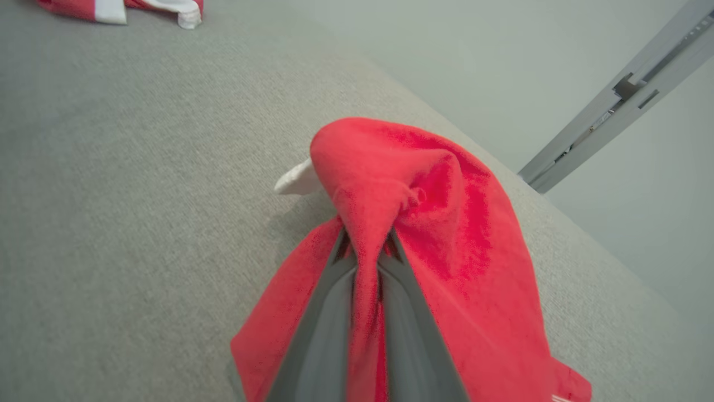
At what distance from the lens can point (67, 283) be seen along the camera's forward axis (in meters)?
0.139

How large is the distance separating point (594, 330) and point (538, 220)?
0.377 feet

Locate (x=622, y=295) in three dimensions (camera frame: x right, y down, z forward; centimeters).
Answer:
(26.9, 9.7, 26.9)

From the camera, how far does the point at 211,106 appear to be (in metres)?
0.236

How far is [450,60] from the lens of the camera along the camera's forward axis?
0.622 meters

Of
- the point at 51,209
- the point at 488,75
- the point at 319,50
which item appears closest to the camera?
the point at 51,209

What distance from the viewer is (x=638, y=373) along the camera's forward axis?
20.8cm

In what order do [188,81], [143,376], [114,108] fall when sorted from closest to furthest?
[143,376], [114,108], [188,81]

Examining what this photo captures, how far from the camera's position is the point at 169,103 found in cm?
22.5

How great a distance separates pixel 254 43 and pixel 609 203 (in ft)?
2.243

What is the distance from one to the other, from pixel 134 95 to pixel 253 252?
17.6 cm

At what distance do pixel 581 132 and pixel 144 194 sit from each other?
68.0 centimetres

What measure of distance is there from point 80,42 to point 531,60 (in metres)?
0.673

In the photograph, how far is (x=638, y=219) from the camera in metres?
0.506

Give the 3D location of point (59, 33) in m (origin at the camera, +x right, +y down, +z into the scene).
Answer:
(-0.284, -0.160, 0.243)

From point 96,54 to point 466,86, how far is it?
2.075 ft

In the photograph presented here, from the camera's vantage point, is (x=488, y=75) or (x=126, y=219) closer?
(x=126, y=219)

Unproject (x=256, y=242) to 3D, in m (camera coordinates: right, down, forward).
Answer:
(-0.064, 0.027, 0.175)

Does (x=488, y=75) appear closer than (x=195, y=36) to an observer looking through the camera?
No

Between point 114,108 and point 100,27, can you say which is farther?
point 100,27

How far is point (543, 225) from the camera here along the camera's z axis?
29.5 centimetres

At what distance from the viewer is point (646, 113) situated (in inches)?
17.58

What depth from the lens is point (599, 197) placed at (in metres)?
0.537
